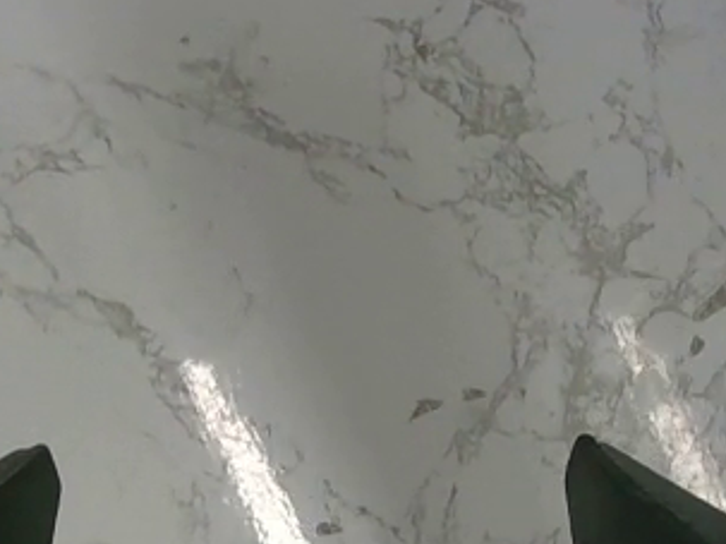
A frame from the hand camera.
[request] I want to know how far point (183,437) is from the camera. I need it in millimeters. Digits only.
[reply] 368
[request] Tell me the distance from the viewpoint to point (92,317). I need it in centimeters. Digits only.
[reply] 36.3
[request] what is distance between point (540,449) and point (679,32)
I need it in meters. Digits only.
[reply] 0.171
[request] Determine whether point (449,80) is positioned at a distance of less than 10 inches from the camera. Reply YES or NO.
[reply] NO.
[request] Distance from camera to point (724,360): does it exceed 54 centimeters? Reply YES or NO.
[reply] NO.
